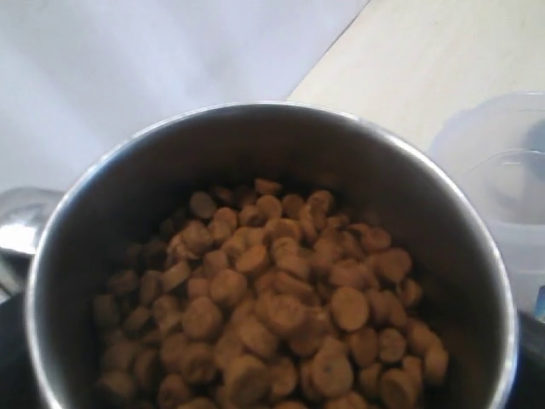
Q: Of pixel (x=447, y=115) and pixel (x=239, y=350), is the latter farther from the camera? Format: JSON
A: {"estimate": false}
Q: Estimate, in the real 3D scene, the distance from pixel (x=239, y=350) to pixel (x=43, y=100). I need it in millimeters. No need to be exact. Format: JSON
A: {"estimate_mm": 362}
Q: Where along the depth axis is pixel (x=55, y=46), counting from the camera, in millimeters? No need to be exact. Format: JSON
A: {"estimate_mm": 357}
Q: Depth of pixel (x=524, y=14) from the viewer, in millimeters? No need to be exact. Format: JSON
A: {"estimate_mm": 497}
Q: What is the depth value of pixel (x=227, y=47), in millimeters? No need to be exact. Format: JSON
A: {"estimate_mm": 502}
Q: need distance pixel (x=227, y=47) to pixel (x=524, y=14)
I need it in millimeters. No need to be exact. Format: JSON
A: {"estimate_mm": 351}
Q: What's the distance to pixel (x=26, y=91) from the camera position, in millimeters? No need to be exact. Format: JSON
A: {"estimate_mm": 348}
